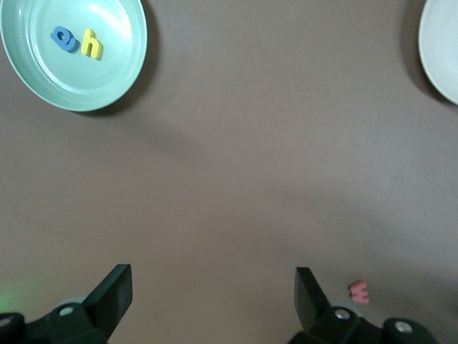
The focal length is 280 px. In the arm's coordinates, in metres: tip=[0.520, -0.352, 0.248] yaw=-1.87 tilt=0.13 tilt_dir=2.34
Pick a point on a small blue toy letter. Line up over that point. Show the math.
Small blue toy letter: at (62, 36)
Going straight down, the gripper lands at: (235, 181)
Offset right in the image ≈ -0.236 m
Offset up in the image ≈ 0.209 m
Image right, in the arm's axes = (cos(yaw), sin(yaw)) = (cos(-1.87), sin(-1.87)) = (-0.295, -0.956)
Image up, in the arm's axes = (-sin(yaw), cos(yaw)) = (0.956, -0.295)
Move = offset right × image right + offset up × image up = -0.236 × (-0.295, -0.956) + 0.209 × (0.956, -0.295) = (0.269, 0.164) m
Goal = tip + move = (0.520, -0.352) + (0.269, 0.164) = (0.789, -0.188) m
Length of the move = √(0.269² + 0.164²) = 0.315 m
Lined up before moving (within 0.02 m)? 0.315 ≥ 0.02, so no
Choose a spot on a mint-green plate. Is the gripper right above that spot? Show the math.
Mint-green plate: at (75, 82)
Going straight down, the gripper lands at: (235, 181)
Offset right in the image ≈ -0.224 m
Offset up in the image ≈ 0.147 m
Image right, in the arm's axes = (cos(yaw), sin(yaw)) = (cos(-1.87), sin(-1.87)) = (-0.295, -0.956)
Image up, in the arm's axes = (-sin(yaw), cos(yaw)) = (0.956, -0.295)
Move = offset right × image right + offset up × image up = -0.224 × (-0.295, -0.956) + 0.147 × (0.956, -0.295) = (0.207, 0.171) m
Goal = tip + move = (0.520, -0.352) + (0.207, 0.171) = (0.727, -0.181) m
Length of the move = √(0.207² + 0.171²) = 0.268 m
Lined up (within 0.02 m)? 0.268 ≥ 0.02, so no
